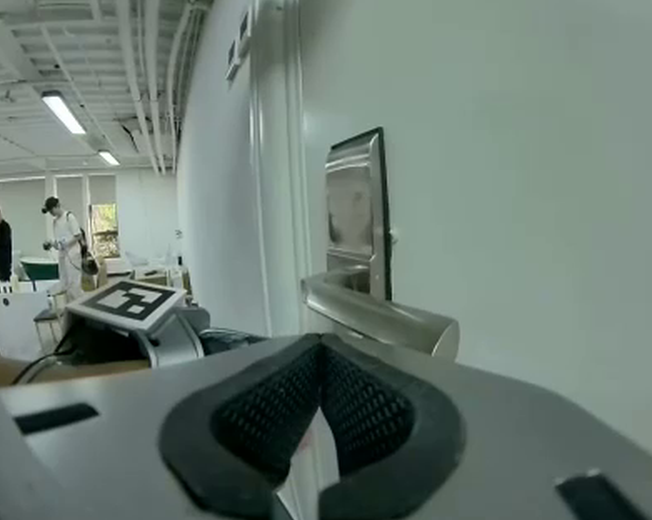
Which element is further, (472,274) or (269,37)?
(269,37)

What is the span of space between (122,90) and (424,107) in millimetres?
3296

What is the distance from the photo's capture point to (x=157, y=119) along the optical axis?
6.936ft

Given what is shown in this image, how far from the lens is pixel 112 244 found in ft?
13.152

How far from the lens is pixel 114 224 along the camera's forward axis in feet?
12.994

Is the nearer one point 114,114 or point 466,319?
point 466,319

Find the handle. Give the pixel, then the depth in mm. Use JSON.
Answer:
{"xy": [376, 319], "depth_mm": 139}

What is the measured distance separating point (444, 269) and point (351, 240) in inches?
3.27

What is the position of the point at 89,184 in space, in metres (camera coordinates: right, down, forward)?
(-4.615, -1.268, 3.628)

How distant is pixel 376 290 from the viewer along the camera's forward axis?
199 mm

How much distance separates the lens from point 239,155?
0.501 m

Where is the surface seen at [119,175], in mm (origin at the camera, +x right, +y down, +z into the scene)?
(-3997, -1463, 3821)

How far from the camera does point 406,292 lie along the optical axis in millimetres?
187

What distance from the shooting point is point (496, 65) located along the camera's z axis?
9.6cm

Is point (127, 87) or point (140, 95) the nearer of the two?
point (140, 95)

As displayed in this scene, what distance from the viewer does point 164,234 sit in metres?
4.225

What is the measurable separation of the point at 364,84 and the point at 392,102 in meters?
0.040

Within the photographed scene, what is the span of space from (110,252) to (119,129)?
2.560 metres
